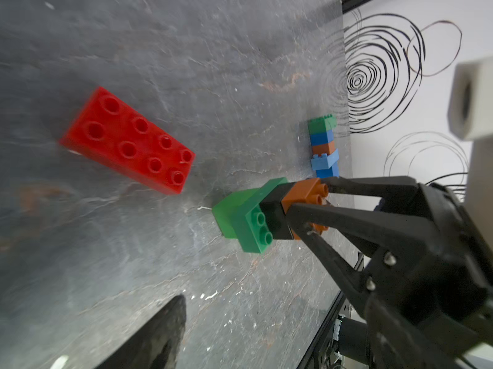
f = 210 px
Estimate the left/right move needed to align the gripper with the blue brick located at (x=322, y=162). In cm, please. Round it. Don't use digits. Right nine centimetres
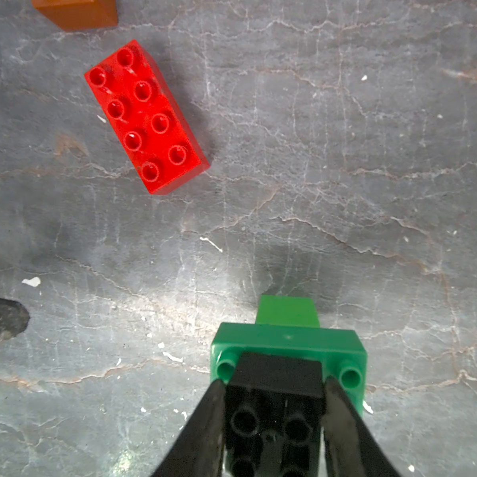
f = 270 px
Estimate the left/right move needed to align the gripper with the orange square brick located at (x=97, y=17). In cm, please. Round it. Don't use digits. Left nine centimetres
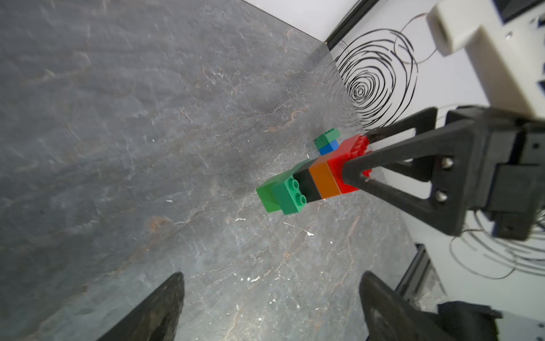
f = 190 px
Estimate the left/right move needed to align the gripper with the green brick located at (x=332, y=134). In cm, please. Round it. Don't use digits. Right fourteen centimetres
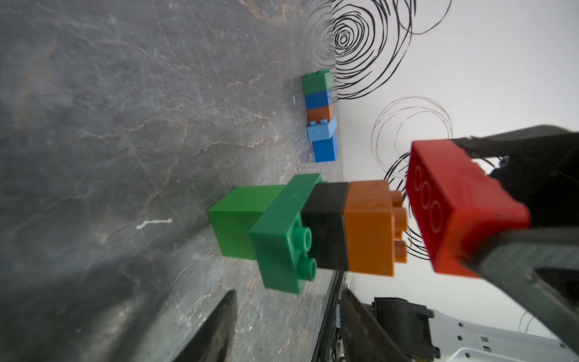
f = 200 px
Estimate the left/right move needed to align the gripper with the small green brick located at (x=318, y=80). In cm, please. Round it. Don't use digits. Right four centimetres
